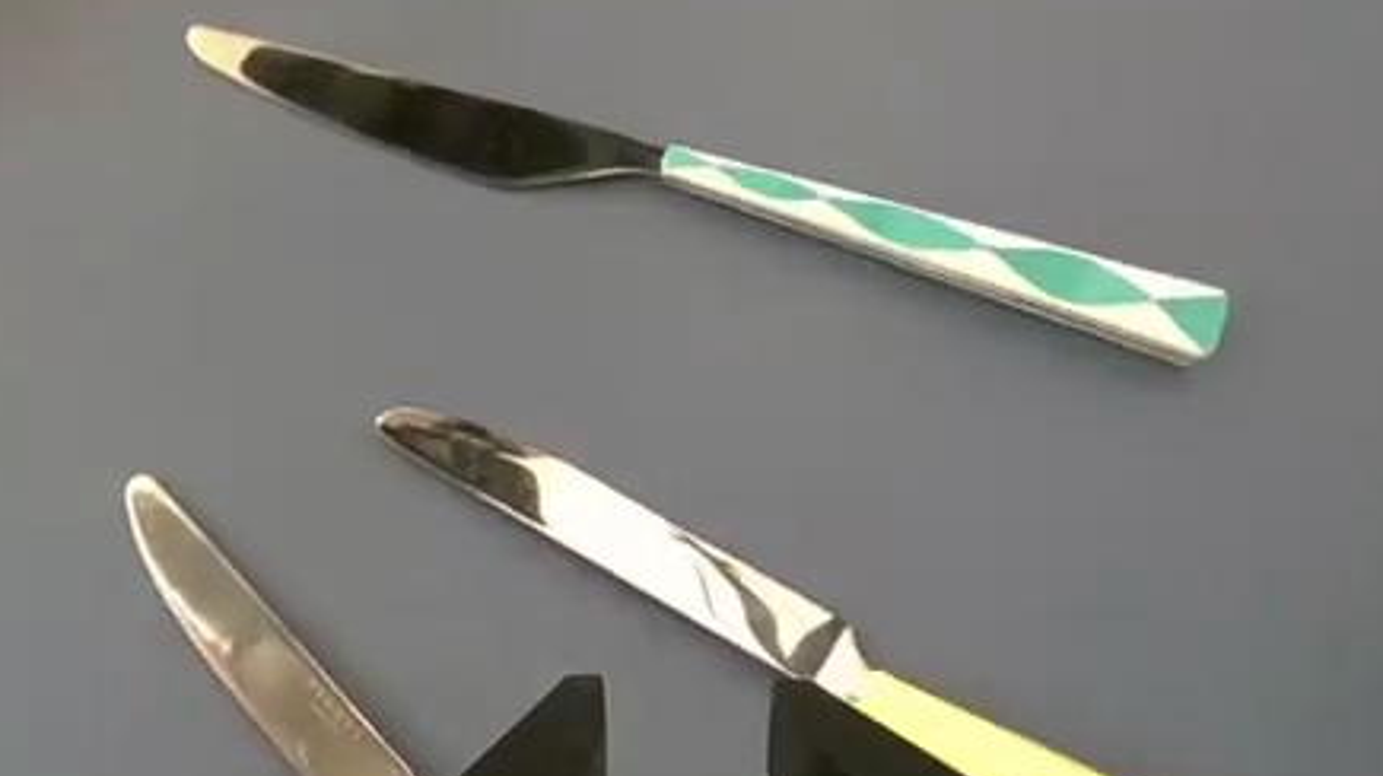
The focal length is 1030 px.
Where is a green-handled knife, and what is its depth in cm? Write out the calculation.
Location: (513, 147)
Endpoints: (207, 65), (1222, 330)
Apparent size = sqrt((1222 - 207)^2 + (330 - 65)^2) = 1049 px
True size ≈ 21.9 cm
Distance from the camera = focal length * true size / apparent size = 1030 * 21.9 / 1049 = 21.5 cm
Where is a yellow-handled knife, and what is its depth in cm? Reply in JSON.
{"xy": [761, 615], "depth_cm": 19.3}
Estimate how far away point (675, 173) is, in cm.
21.5
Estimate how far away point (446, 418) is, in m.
0.20
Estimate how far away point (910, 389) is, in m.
0.21
